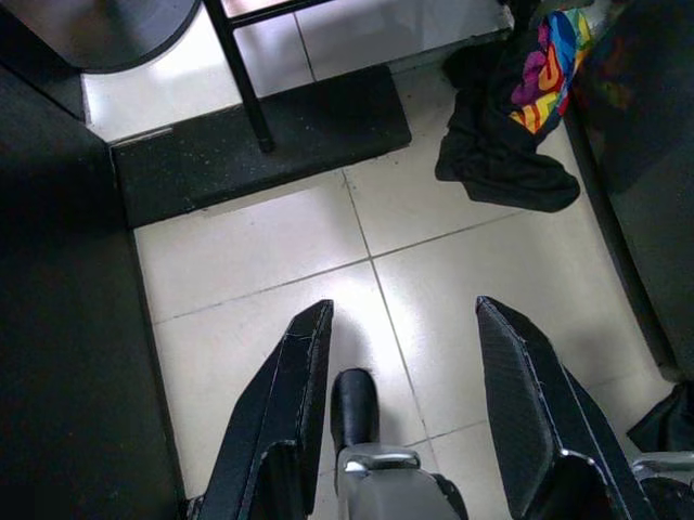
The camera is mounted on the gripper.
Query: depth of the floor at (325,248)
(Unit: inches) No need to be exact.
Result: Approximately 28 inches.
Query: Find the distance between the point at (524,469) and the floor at (325,248). (Unit: inches) No need to be exact.
Result: Approximately 25 inches.
Query: Where along the depth axis is the point at (629,100), counting from the camera? (Unit: inches) No need to be exact.
Result: Approximately 23 inches.
Query: Using depth, how far is the point at (271,377) from the point at (629,100)? (Unit: inches) No need to be exact.
Result: Approximately 26 inches.
Query: How far into the scene is the point at (562,247), counting from the camera? (Unit: inches) No need to be exact.
Result: Approximately 28 inches.
Query: Is it the point at (393,76) or the point at (524,469) that's closer to the camera?
Result: The point at (524,469).
